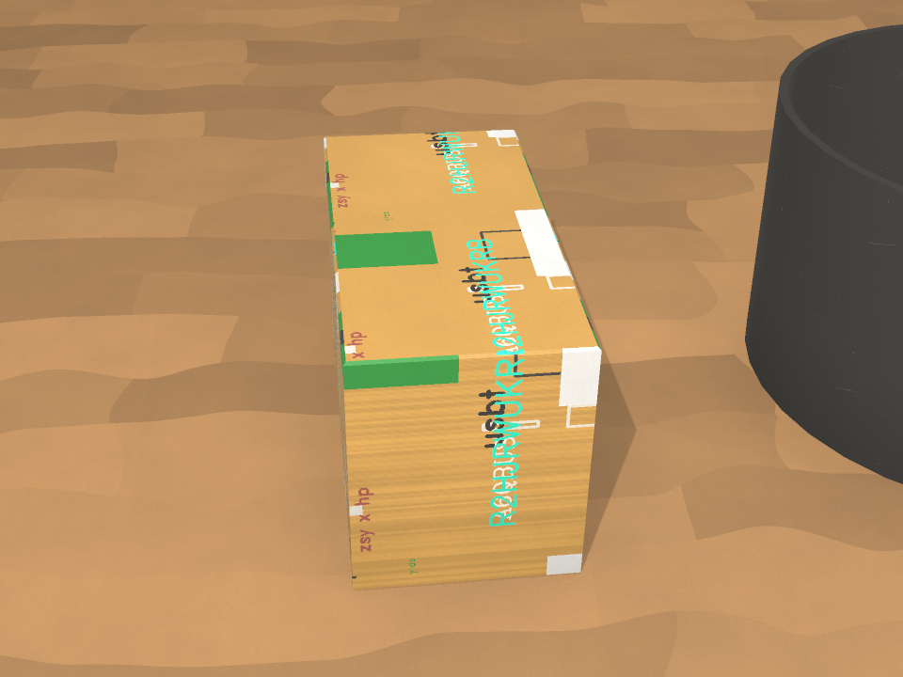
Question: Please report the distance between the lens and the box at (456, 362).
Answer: 306 millimetres

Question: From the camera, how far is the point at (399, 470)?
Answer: 322 millimetres

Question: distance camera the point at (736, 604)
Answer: 343 millimetres

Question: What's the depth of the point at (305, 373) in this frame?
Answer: 432 millimetres

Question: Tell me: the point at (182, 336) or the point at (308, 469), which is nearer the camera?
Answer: The point at (308, 469)

